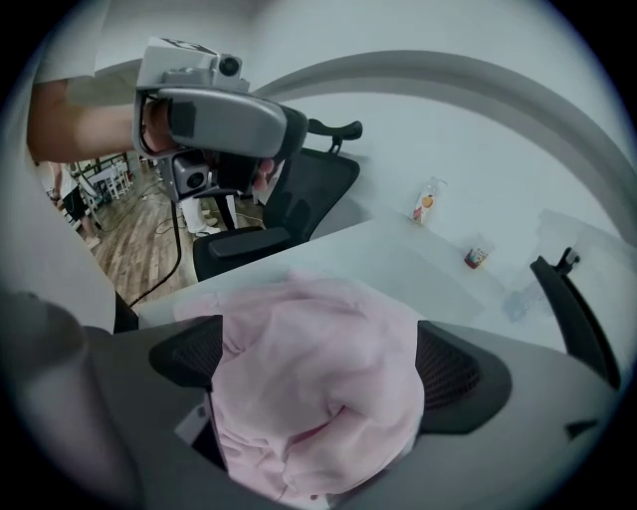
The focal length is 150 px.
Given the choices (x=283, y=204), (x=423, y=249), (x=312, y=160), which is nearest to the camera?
(x=423, y=249)

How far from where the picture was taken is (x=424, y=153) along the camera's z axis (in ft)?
1.720

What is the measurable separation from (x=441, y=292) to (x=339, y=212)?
2.711ft

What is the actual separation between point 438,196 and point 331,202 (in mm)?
496

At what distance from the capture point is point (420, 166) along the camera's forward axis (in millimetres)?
563

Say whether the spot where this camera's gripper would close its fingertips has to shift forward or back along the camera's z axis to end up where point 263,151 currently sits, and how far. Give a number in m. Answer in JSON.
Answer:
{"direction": "back", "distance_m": 0.025}

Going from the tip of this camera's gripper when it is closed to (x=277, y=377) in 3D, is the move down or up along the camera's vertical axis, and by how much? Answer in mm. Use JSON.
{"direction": "down", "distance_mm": 105}

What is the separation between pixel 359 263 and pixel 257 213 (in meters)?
2.018

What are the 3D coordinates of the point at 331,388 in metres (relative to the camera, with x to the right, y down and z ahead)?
(0.017, 0.174, 0.152)

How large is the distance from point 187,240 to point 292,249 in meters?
1.751

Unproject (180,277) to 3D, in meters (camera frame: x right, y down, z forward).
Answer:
(-1.232, 0.225, 1.058)

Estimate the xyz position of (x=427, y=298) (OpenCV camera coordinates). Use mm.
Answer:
(272, 115, 317)

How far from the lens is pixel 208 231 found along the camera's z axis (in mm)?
1464

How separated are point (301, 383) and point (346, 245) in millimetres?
347

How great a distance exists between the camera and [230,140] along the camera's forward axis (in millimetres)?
73

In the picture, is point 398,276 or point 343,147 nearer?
point 398,276

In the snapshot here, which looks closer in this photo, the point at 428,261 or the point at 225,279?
the point at 225,279

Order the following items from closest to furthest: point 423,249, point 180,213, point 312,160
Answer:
point 423,249
point 312,160
point 180,213

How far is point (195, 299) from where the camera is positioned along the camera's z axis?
8.69 inches

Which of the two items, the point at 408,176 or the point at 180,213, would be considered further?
the point at 180,213

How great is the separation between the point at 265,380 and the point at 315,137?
1.288 metres

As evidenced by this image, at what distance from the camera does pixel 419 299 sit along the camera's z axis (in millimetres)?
313

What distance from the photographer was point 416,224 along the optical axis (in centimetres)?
63.6

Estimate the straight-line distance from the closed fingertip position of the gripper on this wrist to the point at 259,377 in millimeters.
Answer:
132

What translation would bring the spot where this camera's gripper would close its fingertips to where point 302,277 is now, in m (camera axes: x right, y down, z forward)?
(-0.023, -0.006, 0.171)

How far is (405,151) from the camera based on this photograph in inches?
23.01

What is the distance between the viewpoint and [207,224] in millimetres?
1577
